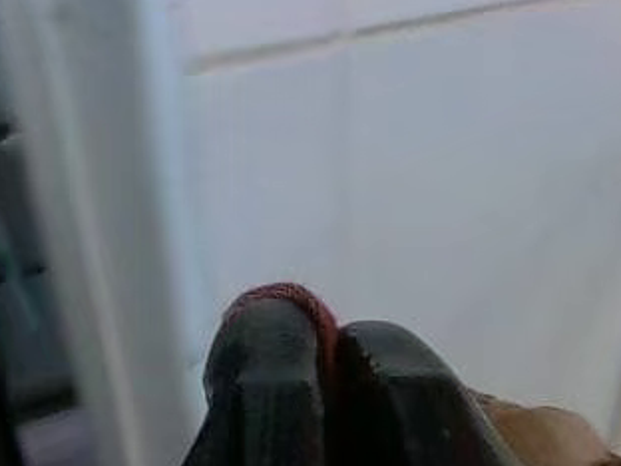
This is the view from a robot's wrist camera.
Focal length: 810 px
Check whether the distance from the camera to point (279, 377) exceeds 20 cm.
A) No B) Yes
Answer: A
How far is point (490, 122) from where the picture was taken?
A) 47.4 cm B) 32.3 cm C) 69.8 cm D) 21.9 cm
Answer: B
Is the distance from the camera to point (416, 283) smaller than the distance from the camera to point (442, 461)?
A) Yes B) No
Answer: B
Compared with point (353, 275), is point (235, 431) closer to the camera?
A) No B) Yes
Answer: B
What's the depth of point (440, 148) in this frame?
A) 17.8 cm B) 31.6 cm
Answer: B
